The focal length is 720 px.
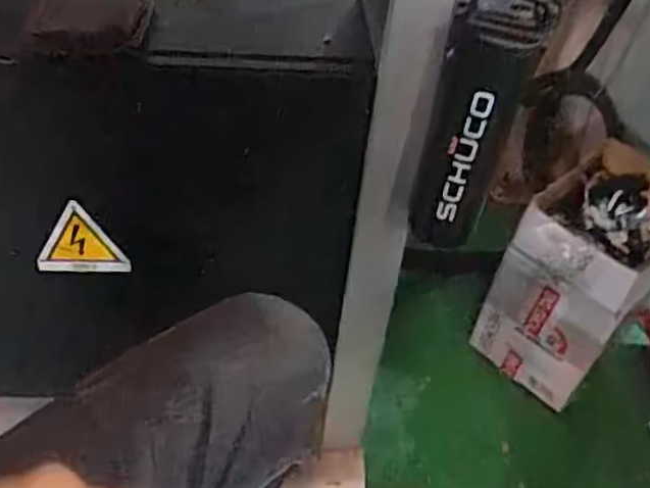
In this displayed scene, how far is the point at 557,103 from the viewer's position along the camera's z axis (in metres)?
1.644

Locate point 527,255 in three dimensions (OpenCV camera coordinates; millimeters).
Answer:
(336, 20, 1205)

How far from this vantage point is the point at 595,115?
5.482ft

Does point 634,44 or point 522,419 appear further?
point 634,44

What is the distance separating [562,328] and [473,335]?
0.762 ft

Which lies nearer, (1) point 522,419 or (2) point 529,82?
(1) point 522,419

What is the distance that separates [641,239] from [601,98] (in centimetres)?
52.2

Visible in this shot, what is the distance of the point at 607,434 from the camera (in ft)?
4.397

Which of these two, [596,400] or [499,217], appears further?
[499,217]

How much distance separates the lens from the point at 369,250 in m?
0.921

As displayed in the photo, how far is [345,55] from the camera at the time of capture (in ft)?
2.226

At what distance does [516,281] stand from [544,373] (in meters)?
0.191

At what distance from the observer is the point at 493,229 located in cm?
182.6

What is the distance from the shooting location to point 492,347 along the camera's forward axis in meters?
1.392

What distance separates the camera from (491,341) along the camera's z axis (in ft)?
4.545

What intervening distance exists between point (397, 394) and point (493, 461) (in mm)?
266

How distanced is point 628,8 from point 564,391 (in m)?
0.758

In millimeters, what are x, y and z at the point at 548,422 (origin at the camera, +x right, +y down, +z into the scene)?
(421, 336, 1366)

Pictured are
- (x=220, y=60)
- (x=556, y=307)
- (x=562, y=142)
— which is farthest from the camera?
(x=562, y=142)

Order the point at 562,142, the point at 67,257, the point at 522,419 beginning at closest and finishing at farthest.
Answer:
the point at 67,257
the point at 522,419
the point at 562,142

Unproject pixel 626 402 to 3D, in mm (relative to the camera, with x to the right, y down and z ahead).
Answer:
(565, 298, 1362)

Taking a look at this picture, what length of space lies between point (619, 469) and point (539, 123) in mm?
799

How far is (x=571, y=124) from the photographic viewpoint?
66.36 inches
